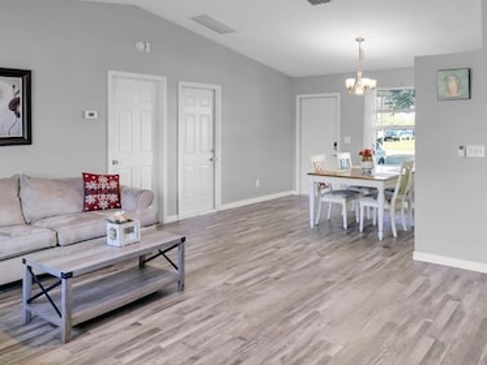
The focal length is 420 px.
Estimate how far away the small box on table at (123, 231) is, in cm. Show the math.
Opposite edges: (123, 211), (123, 246)
Real size ≈ 26.9 cm
Apparent size = 246 − 211 = 35 px
Depth = focal length × real size / apparent size = 420 × 26.9 / 35 = 322.8 cm
